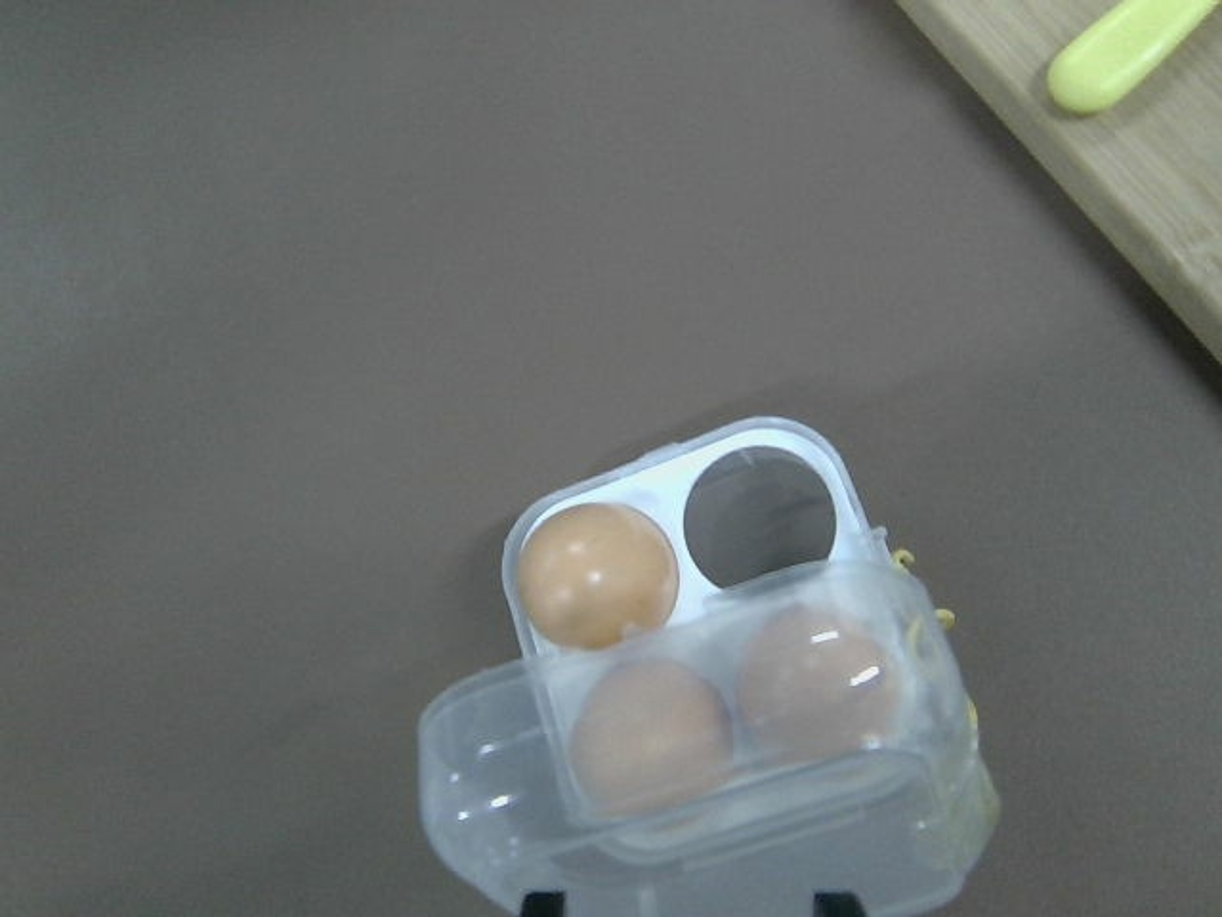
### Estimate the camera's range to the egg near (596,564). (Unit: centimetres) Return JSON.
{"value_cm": 23.0}

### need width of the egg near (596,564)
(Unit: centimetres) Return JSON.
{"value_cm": 4.3}

